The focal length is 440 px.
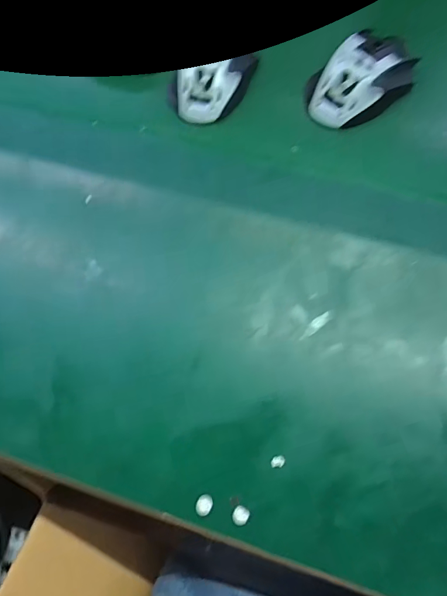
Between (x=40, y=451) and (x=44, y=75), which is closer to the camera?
(x=40, y=451)

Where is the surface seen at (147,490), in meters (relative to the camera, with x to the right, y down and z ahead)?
(-0.054, 0.138, 0.317)

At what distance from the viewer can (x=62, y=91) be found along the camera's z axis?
453 millimetres

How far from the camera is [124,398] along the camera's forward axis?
1.108 feet

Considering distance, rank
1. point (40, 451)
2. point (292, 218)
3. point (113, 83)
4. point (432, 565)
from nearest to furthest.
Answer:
1. point (432, 565)
2. point (40, 451)
3. point (292, 218)
4. point (113, 83)

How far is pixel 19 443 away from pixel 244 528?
17.7cm

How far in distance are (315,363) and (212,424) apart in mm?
89

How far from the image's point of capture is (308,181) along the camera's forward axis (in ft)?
1.274

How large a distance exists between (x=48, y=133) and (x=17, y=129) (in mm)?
32

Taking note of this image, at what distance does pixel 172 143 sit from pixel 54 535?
0.387 m

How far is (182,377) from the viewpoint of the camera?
13.40 inches

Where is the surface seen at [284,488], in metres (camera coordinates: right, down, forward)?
(0.043, 0.134, 0.310)

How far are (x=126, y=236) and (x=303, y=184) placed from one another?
16.1 cm

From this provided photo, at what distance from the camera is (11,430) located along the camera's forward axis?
33.3 centimetres

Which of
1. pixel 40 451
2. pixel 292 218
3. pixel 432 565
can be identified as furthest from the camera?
pixel 292 218

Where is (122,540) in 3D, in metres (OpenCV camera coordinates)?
(-0.103, 0.248, 0.450)

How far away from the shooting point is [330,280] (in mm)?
356

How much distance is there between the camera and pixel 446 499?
299mm

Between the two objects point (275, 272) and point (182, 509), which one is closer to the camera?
point (182, 509)

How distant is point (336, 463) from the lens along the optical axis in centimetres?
31.2

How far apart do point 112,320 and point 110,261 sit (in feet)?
0.168

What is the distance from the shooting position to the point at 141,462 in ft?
1.060
